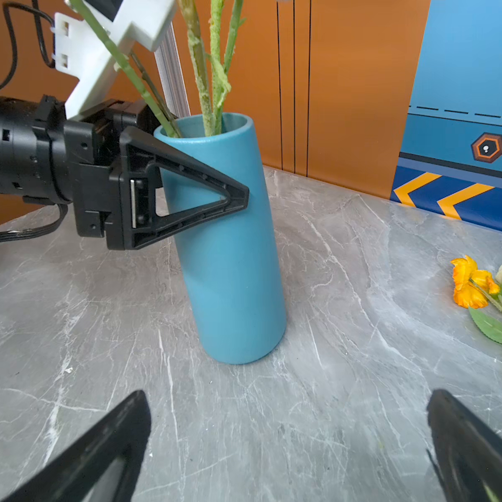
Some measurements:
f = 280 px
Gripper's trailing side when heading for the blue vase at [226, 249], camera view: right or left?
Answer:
right
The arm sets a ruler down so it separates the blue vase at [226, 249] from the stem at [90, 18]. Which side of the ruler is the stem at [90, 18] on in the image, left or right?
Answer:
left
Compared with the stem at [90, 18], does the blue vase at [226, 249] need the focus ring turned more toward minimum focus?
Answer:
no
